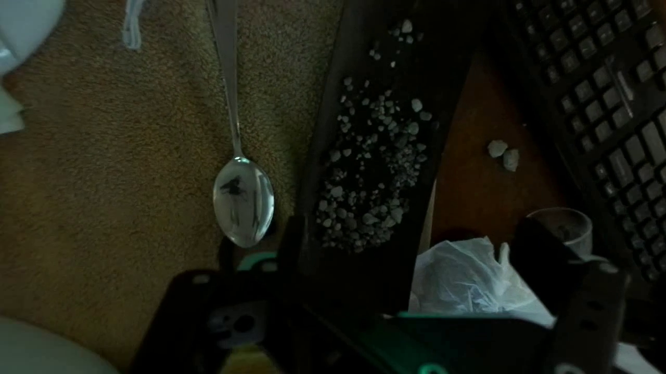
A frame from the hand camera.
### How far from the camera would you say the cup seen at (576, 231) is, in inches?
Approximately 12.0 in.

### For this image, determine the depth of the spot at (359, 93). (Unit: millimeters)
It's 278 mm away.

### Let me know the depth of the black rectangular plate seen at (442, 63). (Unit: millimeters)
Estimated at 278 mm.

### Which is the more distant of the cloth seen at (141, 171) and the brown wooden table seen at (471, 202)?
The more distant is the brown wooden table.

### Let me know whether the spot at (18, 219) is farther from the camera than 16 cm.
Yes.

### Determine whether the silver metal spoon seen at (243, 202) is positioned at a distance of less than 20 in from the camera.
Yes.

